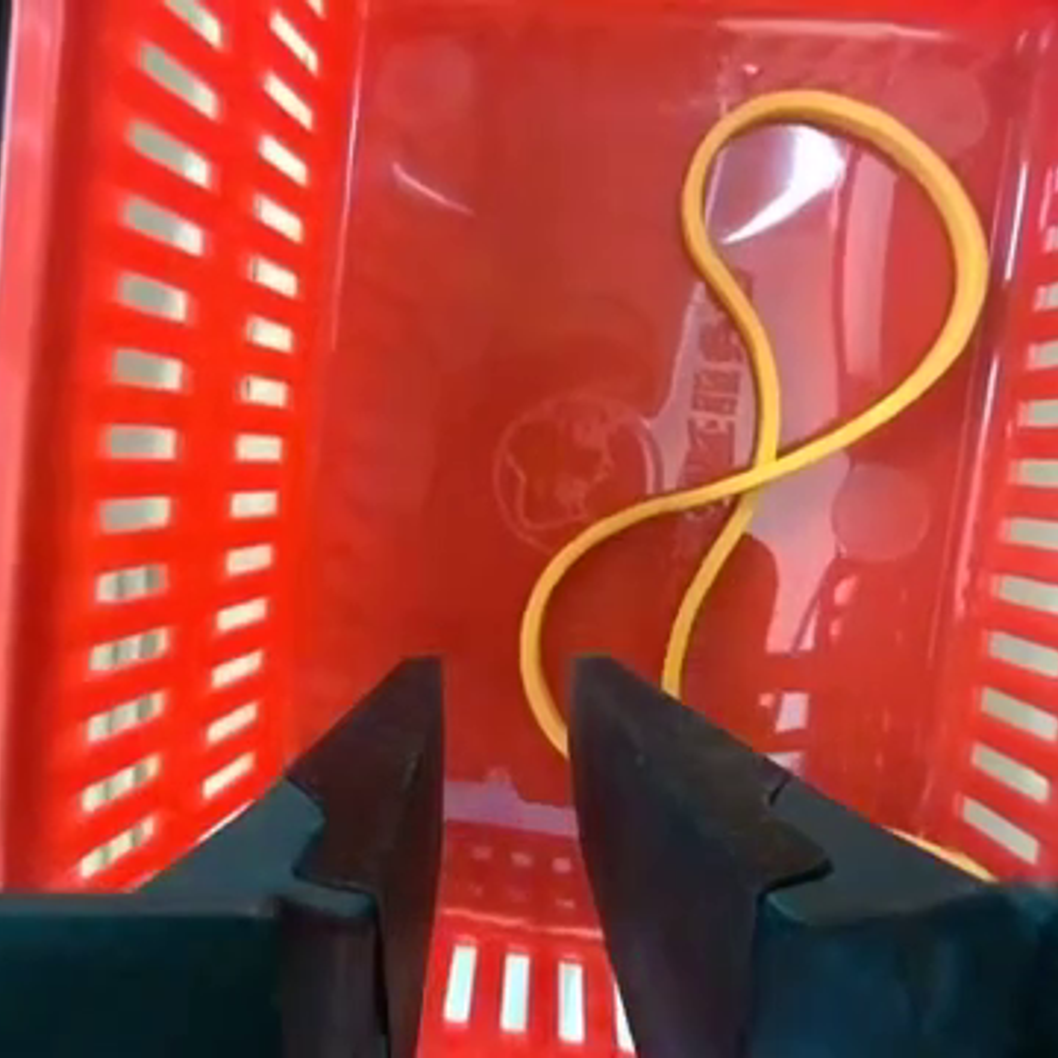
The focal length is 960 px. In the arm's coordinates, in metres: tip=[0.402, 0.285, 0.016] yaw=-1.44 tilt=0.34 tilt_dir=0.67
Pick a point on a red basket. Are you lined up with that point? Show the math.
Red basket: at (368, 351)
Going straight down, the gripper lands at: (531, 669)
Gap right in the image ≈ -0.023 m
Gap up in the image ≈ 0.043 m
Image right, in the arm's axes = (cos(yaw), sin(yaw)) = (cos(-1.44), sin(-1.44)) = (0.130, -0.991)
Image up, in the arm's axes = (-sin(yaw), cos(yaw)) = (0.991, 0.130)
Move = gap right × image right + gap up × image up = -0.023 × (0.130, -0.991) + 0.043 × (0.991, 0.130) = (0.040, 0.028) m
Target = tip + move = (0.402, 0.285) + (0.040, 0.028) = (0.442, 0.313) m
Distance to move = √(0.040² + 0.028²) = 0.049 m
Lined up (within 0.02 m)? 0.049 ≥ 0.02, so no
